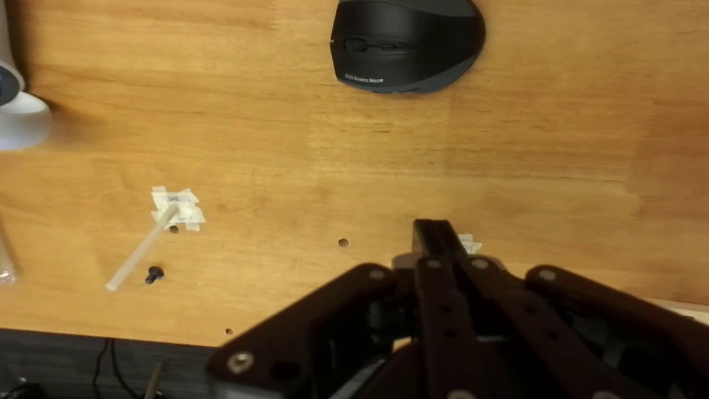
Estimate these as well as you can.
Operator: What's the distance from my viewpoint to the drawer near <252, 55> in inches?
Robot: I'd need a view that shows the drawer, and this one doesn't.
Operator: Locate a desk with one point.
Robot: <526, 143>
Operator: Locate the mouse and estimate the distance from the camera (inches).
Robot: <407, 47>, 10.1 inches
